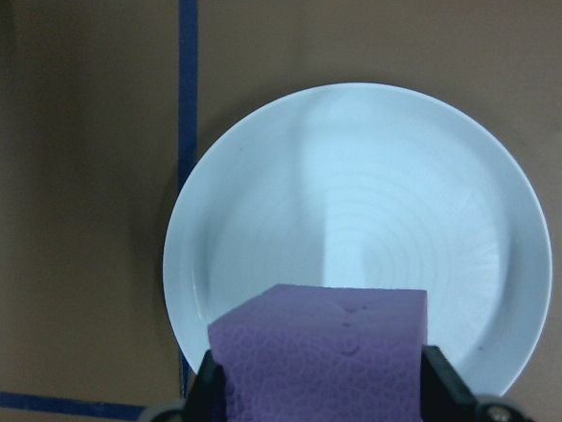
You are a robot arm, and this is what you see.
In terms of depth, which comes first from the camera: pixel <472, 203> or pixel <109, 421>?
Pixel <472, 203>
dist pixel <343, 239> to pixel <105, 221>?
13.2 cm
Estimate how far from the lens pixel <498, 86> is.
21.7 cm
